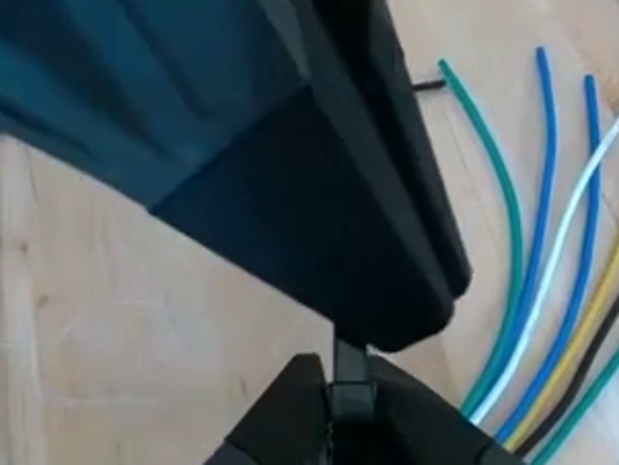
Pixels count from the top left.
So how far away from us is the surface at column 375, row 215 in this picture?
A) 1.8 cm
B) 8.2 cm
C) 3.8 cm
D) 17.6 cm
B
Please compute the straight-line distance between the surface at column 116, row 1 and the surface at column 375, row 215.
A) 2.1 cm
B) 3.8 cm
B
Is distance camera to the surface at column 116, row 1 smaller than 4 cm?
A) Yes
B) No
B
